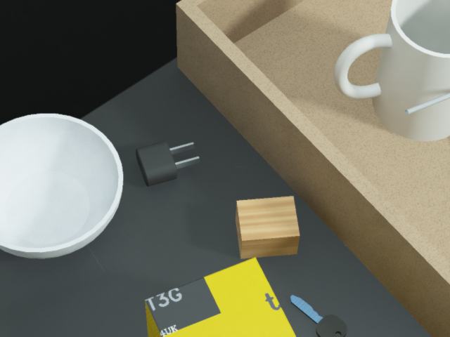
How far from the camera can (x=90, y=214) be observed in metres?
0.825

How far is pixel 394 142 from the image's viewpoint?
0.865 metres

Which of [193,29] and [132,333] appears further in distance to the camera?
[193,29]

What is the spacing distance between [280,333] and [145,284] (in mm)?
129

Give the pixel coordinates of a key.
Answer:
(324, 323)

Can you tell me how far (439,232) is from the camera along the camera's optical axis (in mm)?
827

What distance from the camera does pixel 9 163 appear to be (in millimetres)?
836

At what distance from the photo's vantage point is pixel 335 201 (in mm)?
797

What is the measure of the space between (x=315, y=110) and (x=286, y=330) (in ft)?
0.723

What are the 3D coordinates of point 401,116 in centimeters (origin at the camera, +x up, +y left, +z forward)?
(3.8, -12.7, 85.0)

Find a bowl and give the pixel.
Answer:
[55, 184]

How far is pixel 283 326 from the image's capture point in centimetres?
71.3

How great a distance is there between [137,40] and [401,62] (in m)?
0.554

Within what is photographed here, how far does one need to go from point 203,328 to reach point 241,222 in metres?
0.109

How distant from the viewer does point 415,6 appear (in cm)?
84.0

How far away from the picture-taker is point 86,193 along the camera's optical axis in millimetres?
835

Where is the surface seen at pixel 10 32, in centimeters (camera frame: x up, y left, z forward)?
(13.2, 20.8, 114.7)

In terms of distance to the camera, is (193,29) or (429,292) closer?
(429,292)
